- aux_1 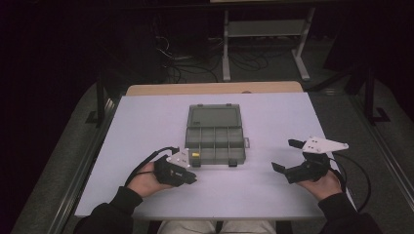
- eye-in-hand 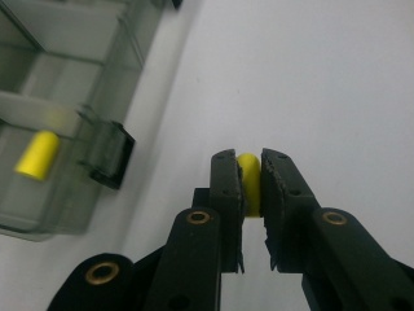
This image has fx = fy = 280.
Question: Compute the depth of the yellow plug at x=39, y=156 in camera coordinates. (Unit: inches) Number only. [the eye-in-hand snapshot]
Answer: 5.4

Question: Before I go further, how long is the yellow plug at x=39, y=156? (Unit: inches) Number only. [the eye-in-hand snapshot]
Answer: 1.0

